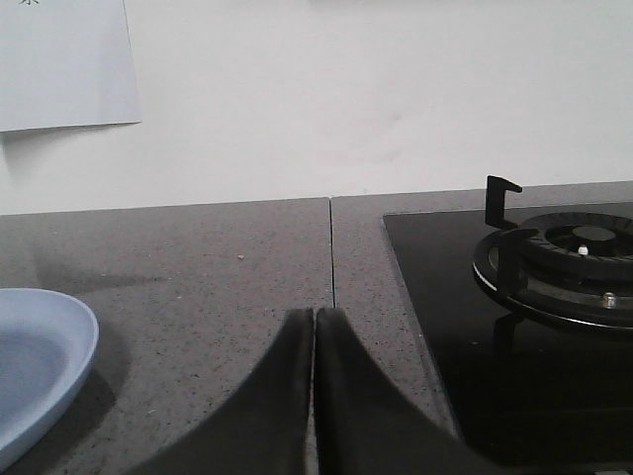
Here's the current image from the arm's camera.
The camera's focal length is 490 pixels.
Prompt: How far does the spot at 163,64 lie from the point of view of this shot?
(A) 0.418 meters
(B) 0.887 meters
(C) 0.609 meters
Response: C

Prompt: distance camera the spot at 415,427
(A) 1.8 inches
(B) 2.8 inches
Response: B

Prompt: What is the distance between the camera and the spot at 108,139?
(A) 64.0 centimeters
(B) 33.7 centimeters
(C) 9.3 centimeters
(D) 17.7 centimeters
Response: A

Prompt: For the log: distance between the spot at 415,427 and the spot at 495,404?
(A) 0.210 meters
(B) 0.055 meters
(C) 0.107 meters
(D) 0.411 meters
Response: A

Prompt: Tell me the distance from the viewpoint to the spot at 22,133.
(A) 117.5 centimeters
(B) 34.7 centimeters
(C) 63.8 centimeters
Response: C

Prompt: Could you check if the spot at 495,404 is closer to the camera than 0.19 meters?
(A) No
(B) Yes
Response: A

